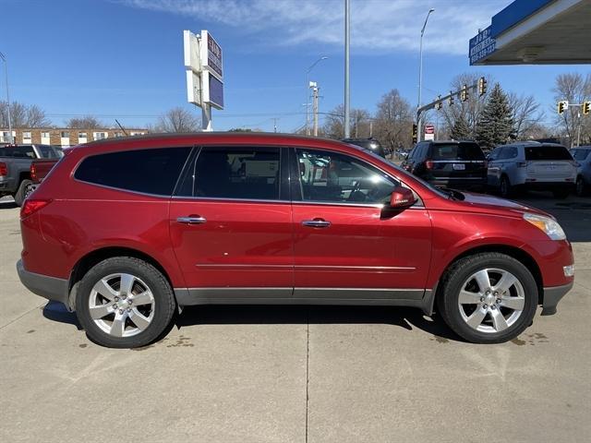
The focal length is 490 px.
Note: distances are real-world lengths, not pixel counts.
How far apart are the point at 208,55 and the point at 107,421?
17283mm

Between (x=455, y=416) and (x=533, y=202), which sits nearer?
(x=455, y=416)

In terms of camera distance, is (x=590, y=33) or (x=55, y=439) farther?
(x=590, y=33)

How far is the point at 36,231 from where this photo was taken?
417cm

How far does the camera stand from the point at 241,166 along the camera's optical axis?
417cm

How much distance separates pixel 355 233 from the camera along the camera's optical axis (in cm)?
400

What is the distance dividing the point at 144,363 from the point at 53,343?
3.30 feet

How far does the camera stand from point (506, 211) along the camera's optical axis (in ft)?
13.6

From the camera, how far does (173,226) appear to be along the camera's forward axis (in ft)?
13.2

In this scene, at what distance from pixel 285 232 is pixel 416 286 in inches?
47.1

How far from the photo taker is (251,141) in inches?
166

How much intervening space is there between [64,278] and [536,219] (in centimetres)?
404

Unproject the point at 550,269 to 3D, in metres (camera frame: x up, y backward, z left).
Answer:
(-0.40, -4.12, -2.15)

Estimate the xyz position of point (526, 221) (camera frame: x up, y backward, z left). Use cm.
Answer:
(0, -411, -194)

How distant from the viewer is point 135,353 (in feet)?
13.4

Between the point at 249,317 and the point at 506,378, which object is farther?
the point at 249,317

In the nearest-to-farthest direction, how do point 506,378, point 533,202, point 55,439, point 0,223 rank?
1. point 55,439
2. point 506,378
3. point 0,223
4. point 533,202

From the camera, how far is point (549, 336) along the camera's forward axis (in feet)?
14.4

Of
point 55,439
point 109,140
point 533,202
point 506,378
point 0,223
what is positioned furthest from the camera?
point 533,202

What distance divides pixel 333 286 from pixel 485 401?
1428 mm

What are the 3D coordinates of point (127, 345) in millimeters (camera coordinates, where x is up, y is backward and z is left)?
(-1062, -4184, 1433)

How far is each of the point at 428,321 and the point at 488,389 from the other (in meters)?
1.33

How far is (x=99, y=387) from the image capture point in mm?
3520
